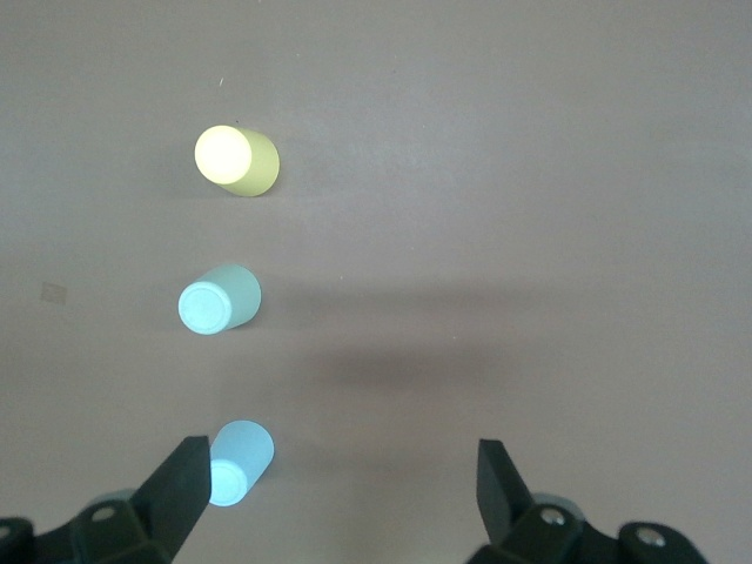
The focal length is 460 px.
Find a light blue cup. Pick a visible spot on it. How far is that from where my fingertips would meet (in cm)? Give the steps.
Where the fingertips would meet: at (349, 449), depth ≈ 16.4 cm
Light blue cup: at (223, 300), depth ≈ 46.4 cm
Forward = object depth − fingertip depth = 46.4 − 16.4 = 30.0 cm
Right of the fingertips ≈ -14.8 cm
Down from the fingertips ≈ -4.3 cm
Straight-line distance = √(forward² + right² + down²) = √(30.0² + (-14.8)² + (-4.3)²) = 33.7 cm
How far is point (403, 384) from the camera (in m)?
0.564
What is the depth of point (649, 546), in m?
0.093
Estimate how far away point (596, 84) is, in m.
0.508
